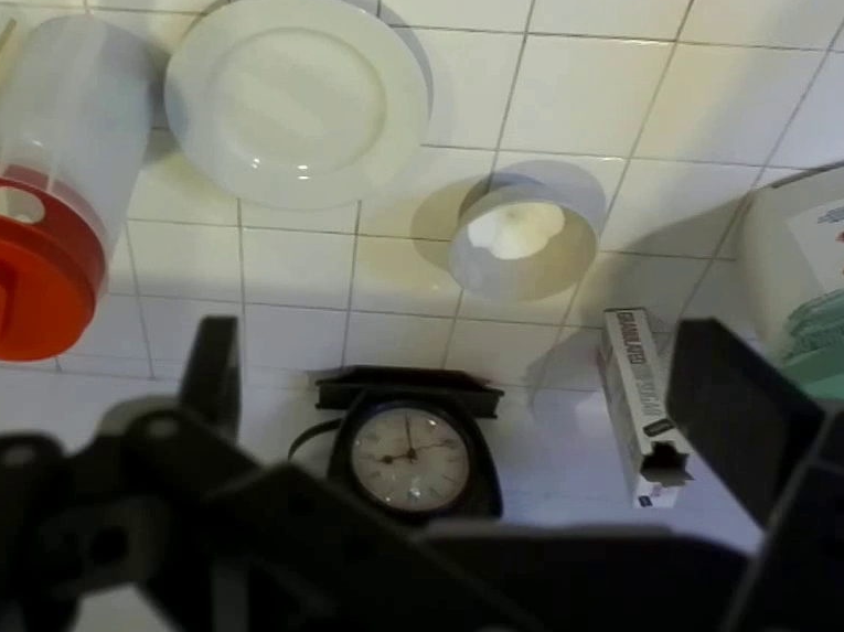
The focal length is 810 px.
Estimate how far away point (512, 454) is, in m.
0.904
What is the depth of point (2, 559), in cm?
8.8
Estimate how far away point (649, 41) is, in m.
0.607
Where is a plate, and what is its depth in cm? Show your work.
Position in the image: (292, 85)
Edge pixels: (166, 102), (429, 102)
Apparent span = 429 − 166 = 263 px
Real span ≈ 21.1 cm
Depth = focal length × real span ÷ apparent span = 810 × 21.1 ÷ 263 = 65.0 cm
